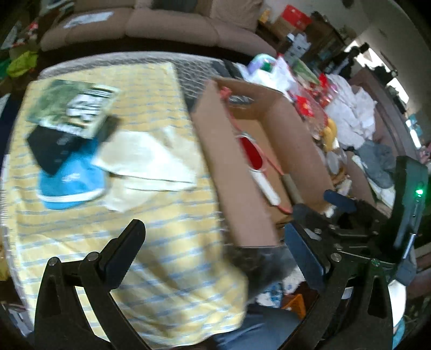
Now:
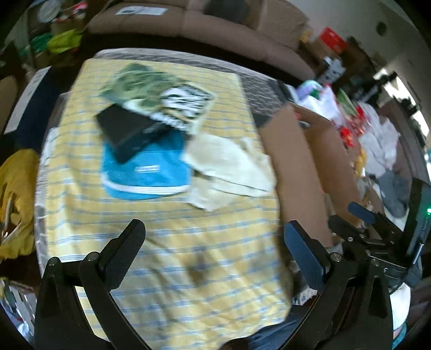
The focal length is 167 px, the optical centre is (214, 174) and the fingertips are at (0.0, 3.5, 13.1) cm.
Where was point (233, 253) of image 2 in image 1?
[147, 258]
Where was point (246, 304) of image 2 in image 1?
[175, 311]
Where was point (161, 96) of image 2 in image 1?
[67, 106]
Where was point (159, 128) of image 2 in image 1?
[73, 136]
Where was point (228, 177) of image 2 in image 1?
[140, 173]
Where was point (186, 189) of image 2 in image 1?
[102, 192]
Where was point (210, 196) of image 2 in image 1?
[124, 197]
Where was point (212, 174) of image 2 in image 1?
[124, 173]
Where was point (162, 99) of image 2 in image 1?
[68, 109]
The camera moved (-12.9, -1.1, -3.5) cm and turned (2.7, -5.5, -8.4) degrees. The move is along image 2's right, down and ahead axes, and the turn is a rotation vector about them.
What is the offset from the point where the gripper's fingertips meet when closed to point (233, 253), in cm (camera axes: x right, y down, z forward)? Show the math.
Match in image 1: (147, 258)
Lens distortion: too large to triangulate
Depth by eye: about 25.2 cm
Right of the camera: about 3.2 cm
Down from the camera: about 13.1 cm
Offset = (right, down, depth) - fingertips = (3.2, 13.1, 25.2) - (0.0, 3.5, 13.1) = (3.2, 9.6, 12.1) cm
Between the fingers? no
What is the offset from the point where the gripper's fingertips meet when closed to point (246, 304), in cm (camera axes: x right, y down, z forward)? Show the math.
Match in image 1: (175, 311)
Lens distortion: too large to triangulate
Depth by eye: about 21.7 cm
Right of the camera: about 5.4 cm
Down from the camera: about 22.1 cm
Offset = (right, down, depth) - fingertips = (5.4, 22.1, 21.7) - (0.0, 3.5, 13.1) = (5.4, 18.6, 8.6) cm
Between the fingers? no
